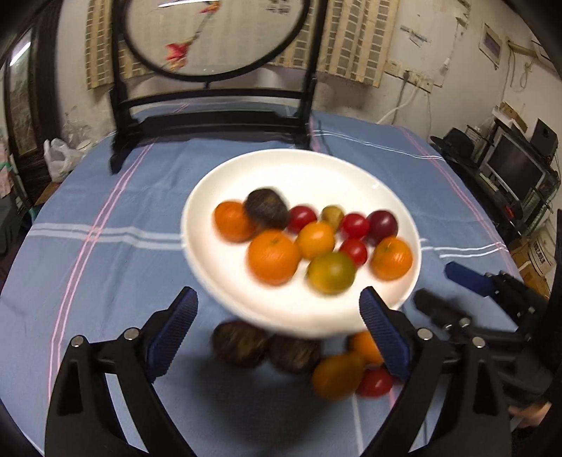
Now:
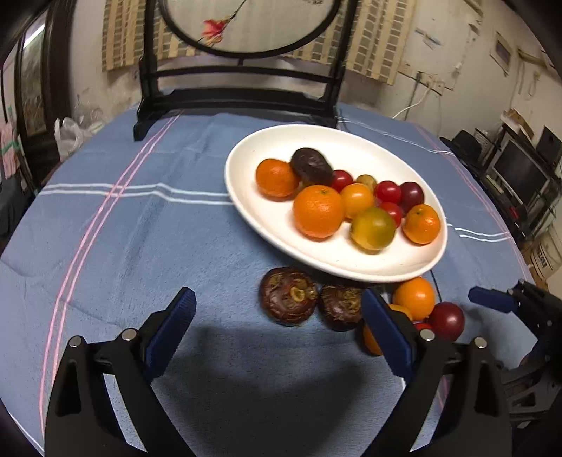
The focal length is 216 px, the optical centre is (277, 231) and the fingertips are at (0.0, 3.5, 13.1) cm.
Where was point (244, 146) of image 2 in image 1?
[206, 184]
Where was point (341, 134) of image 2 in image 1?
[313, 156]
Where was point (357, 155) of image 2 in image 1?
[330, 178]
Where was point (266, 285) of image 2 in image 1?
[216, 339]
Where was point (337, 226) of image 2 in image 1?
[293, 270]
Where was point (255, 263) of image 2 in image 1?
[212, 310]
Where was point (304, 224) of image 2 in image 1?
[257, 272]
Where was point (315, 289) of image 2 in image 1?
[264, 339]
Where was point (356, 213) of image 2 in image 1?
[313, 257]
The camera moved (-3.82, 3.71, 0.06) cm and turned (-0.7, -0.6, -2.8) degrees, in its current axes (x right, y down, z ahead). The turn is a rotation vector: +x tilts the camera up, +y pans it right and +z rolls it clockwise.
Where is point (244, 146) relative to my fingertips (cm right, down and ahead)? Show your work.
In image 1: (206, 184)
Lens distortion: too large to triangulate
Estimated depth ≈ 23.4 cm
Right of the camera ≈ -3.8 cm
Down from the camera ≈ -9.9 cm
Offset = (right, down, depth) − fingertips = (-3.8, -9.9, 23.4) − (0.0, 3.5, 13.1) = (-3.8, -13.4, 10.3) cm
Is that point where the fingertips would close? no
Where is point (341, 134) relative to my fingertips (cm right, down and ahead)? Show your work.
In image 1: (313, 156)
Lens distortion: too large to triangulate
Estimated depth ≈ 29.7 cm
Right of the camera ≈ 9.7 cm
Down from the camera ≈ -14.8 cm
Offset = (right, down, depth) − fingertips = (9.7, -14.8, 29.7) − (0.0, 3.5, 13.1) = (9.7, -18.3, 16.6) cm
Is that point where the fingertips would close? no
